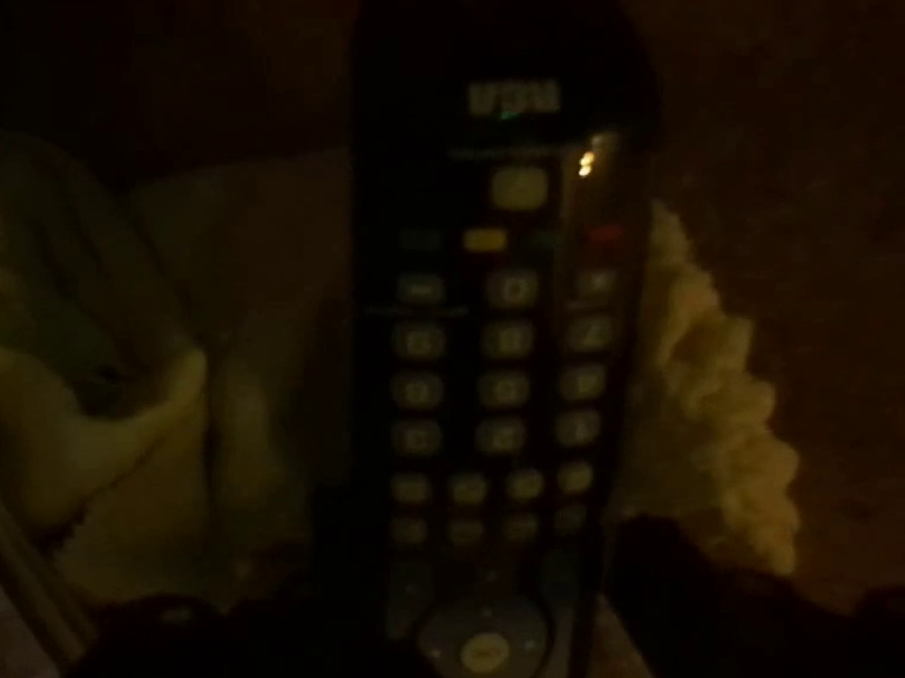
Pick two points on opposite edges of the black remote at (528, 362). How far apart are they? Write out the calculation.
True size ≈ 4.4 cm
Endpoints: (353, 354), (630, 368)
Size in pixels = √((630 - 353)² + (368 - 354)²) = 277 px
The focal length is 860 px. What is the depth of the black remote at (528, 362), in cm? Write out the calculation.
Depth = focal length · true size / size in pixels = 860 · 4.4 / 277 = 13.7 cm
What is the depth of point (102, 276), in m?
0.196
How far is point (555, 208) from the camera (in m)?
0.125
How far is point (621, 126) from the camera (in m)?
0.123
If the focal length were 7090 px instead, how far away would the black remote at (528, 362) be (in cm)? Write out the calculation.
Depth = focal length · true size / size in pixels = 7090 · 4.4 / 277 = 112.6 cm
